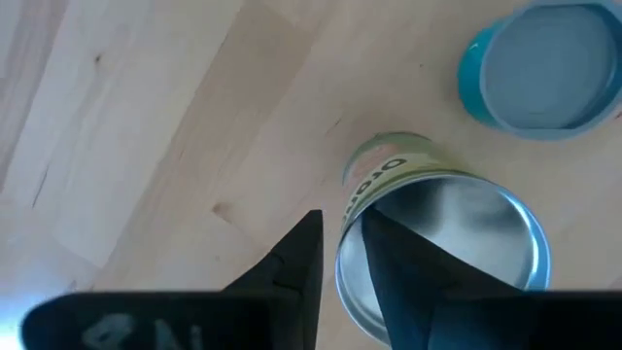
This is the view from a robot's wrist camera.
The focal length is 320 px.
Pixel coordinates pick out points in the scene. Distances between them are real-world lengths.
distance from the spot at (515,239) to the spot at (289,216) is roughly 5.2 in
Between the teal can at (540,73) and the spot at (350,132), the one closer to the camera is the teal can at (540,73).
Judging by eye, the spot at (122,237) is 8.9 in from the camera.
